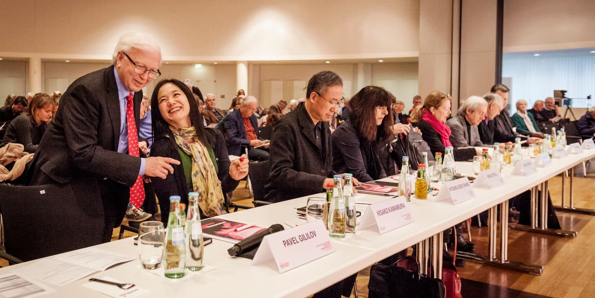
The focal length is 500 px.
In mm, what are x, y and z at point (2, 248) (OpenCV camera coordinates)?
(-1361, 460, 2316)

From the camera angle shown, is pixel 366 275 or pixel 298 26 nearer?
pixel 366 275

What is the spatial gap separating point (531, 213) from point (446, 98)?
1.46m

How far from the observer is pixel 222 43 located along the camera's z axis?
1386 centimetres

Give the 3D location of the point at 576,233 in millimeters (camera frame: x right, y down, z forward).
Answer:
(2664, 802, 4793)

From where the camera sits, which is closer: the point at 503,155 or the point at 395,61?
the point at 503,155

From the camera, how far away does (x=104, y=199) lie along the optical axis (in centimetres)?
220

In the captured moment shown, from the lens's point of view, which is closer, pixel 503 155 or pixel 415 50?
pixel 503 155

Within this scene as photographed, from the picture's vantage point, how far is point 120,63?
2.14m

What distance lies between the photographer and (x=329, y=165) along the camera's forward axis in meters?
3.05

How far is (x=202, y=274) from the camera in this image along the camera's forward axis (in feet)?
4.72

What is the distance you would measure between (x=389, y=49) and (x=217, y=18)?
4.79 metres

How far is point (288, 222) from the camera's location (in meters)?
2.04

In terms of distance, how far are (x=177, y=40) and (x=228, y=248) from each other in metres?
13.1

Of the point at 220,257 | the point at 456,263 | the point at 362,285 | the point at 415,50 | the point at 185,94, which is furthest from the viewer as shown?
the point at 415,50

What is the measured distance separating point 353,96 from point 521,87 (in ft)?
34.0

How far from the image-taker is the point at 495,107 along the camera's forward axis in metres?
6.29

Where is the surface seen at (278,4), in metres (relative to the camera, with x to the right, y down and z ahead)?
(-0.51, -3.86, 13.40)

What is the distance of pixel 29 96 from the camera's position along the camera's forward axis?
8797 mm

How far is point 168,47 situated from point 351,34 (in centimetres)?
515

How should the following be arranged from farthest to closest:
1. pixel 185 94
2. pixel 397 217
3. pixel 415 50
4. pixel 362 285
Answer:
pixel 415 50, pixel 362 285, pixel 185 94, pixel 397 217

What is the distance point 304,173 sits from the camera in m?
2.68

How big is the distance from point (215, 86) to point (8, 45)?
5.77 m
